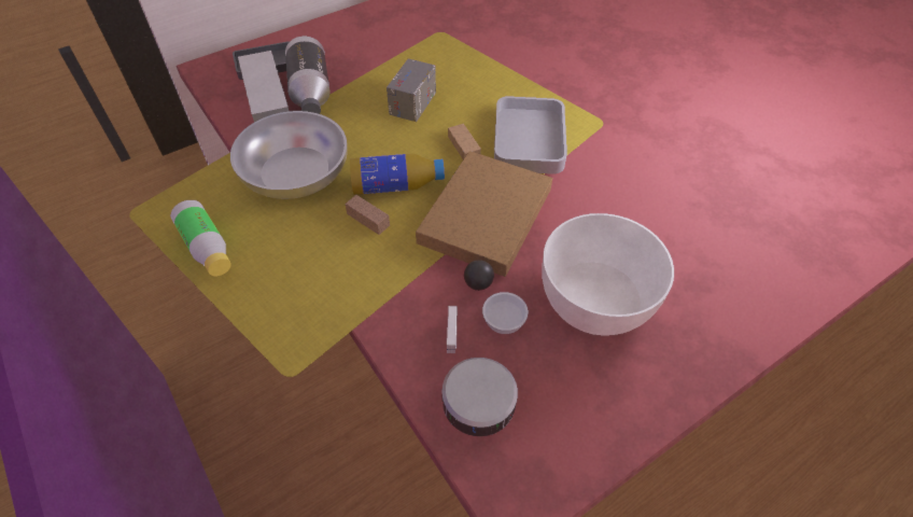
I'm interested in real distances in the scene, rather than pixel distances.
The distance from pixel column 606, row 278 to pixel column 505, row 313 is 15 centimetres.
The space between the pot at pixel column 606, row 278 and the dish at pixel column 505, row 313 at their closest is 3 centimetres.
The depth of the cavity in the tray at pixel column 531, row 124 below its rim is 2 centimetres.
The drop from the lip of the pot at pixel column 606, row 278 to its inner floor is 7 centimetres.
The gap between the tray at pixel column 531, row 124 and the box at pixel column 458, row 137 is 2 centimetres.
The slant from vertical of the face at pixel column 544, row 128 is 90°.
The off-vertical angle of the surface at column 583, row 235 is 11°.
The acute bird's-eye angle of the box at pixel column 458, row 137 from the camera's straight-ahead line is 25°.
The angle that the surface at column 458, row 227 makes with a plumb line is 90°.
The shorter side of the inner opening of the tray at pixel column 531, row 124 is 10 centimetres.
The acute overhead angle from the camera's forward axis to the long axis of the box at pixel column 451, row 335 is 1°.
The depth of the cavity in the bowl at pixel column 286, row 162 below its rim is 4 centimetres.
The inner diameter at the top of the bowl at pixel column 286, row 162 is 16 centimetres.
